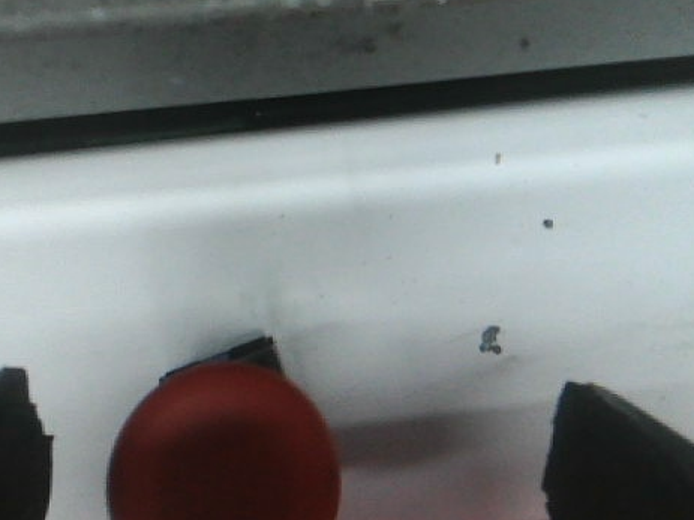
What is the distance between the camera and the point at <45, 62>?
=> 12.0cm
What's the distance to the point at <143, 195> from the camera position?
=> 19.8cm
Please report the distance between the lens and the point at <636, 89>.
=> 21.3cm
how far away is the point at <116, 468> from the camera in this shot
=> 12.2cm
For this image, determine the depth of the point at <197, 182>.
=> 20.0cm
